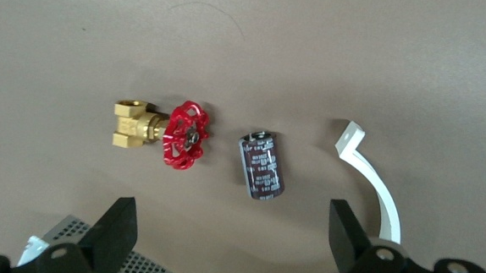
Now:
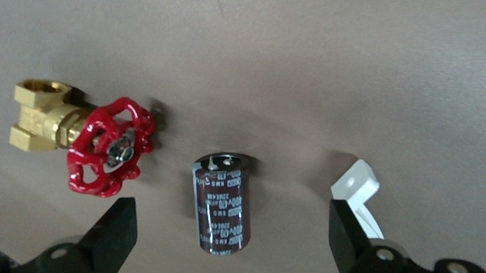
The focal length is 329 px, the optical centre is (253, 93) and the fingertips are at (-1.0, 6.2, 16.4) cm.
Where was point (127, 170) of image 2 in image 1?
[195, 150]
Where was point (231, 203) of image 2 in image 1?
[269, 160]
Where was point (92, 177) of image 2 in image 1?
[177, 153]
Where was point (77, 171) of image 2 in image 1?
[169, 148]
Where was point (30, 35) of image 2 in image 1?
[116, 71]
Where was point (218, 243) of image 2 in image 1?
[264, 190]
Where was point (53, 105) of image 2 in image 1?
[141, 113]
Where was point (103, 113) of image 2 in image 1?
[179, 110]
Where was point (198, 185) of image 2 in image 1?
[245, 152]
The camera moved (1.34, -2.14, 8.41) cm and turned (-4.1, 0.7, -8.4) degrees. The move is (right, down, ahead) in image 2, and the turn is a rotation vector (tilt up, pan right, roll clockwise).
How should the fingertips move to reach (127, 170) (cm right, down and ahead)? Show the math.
In image 1: (195, 150)
Lens distortion: small
With the camera's turn undone = (195, 150) rotated by (4.1, -0.7, 8.4) degrees = (185, 117)
Disparity in x = 185 − 127 = 58 px
Pixels from centre = 185 − 253 = -68 px
Depth = (focal length × move right − pixels from centre × move ahead) / disparity = (329 × 1.34 − (-68) × 8.41) / 58 = (440.86 − (-571.88)) / 58 = 1012.74 / 58 = 17.5 cm
Right of the camera = (x − centre x) × depth / focal length = (127 − 253) × 17.5 / 329 = -6.7 cm
Down from the camera = (y − centre y) × depth / focal length = (170 − 93) × 17.5 / 329 = 4.1 cm
From the fingertips = (right, down, depth) − fingertips = (-6.7, 4.1, 17.5) − (-1.0, 6.2, 16.4) = (-5.7, -2.1, 1.1) cm
Between the fingers? no
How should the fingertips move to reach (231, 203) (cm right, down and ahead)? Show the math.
In image 1: (269, 160)
Lens distortion: small
With the camera's turn undone = (269, 160) rotated by (4.1, -0.7, 8.4) degrees = (257, 137)
Disparity in y = 137 − 203 = -66 px
Pixels from centre = 137 − 93 = 44 px
Depth = (focal length × move down − pixels from centre × move ahead) / disparity = (329 × (-2.14) − 44 × 8.41) / (-66) = (-704.06 − 370.04) / (-66) = -1074.1 / (-66) = 16.3 cm
Right of the camera = (x − centre x) × depth / focal length = (231 − 253) × 16.3 / 329 = -1.1 cm
Down from the camera = (y − centre y) × depth / focal length = (203 − 93) × 16.3 / 329 = 5.4 cm
From the fingertips = (right, down, depth) − fingertips = (-1.1, 5.4, 16.3) − (-1.0, 6.2, 16.4) = (-0.1, -0.8, -0.1) cm
Between the fingers? yes
